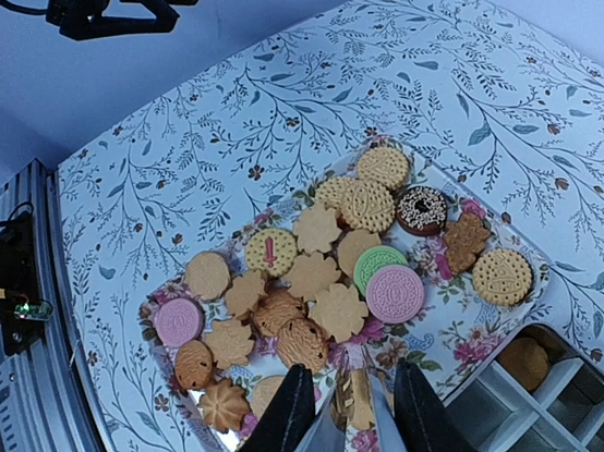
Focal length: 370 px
Prompt: Would the golden cookie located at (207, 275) be in the half of this photo touching the neighbouring image if the neighbour went on the left?
Response: yes

Prompt: Is the golden cookie inside a full-height crop that spans from the image's left edge to the gripper?
Response: yes

